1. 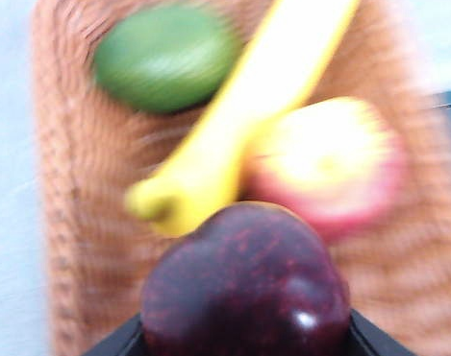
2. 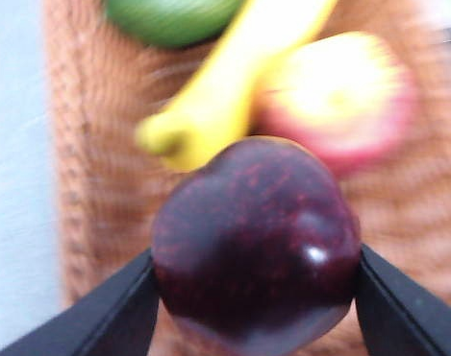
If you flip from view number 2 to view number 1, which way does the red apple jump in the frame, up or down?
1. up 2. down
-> 2
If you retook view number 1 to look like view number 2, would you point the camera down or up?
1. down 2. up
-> 1
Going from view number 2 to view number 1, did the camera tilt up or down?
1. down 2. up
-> 2
